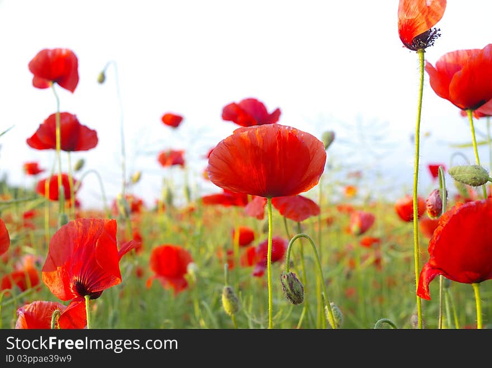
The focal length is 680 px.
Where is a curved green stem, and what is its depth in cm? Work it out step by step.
Position in the image: (415, 187)
Endpoints: (420, 328), (422, 48)
Size in pixels = sqrt((422 - 420)^2 + (328 - 48)^2) = 280 px
Actual size: about 17.9 cm
Distance from the camera = focal length * actual size / size in pixels = 680 * 17.9 / 280 = 43.5 cm
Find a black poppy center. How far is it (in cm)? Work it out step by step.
Position in the image: (425, 39)
Endpoints: (408, 48), (440, 30)
Size in pixels = sqrt((440 - 408)^2 + (48 - 30)^2) = 37 px
Actual size: about 2.3 cm
Distance from the camera = focal length * actual size / size in pixels = 680 * 2.3 / 37 = 42.3 cm
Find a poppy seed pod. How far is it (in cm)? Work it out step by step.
Position in the image: (292, 287)
Endpoints: (284, 271), (299, 303)
Size in pixels = sqrt((299 - 284)^2 + (303 - 271)^2) = 35 px
Actual size: about 2.3 cm
Distance from the camera = focal length * actual size / size in pixels = 680 * 2.3 / 35 = 44.7 cm
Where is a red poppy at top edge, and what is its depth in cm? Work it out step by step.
Position in the image: (267, 161)
Endpoints: (208, 164), (325, 158)
Size in pixels = sqrt((325 - 208)^2 + (164 - 158)^2) = 117 px
Actual size: about 7.3 cm
Distance from the camera = focal length * actual size / size in pixels = 680 * 7.3 / 117 = 42.4 cm
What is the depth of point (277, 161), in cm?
42.5
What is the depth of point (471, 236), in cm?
40.1
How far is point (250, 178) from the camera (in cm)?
42.7
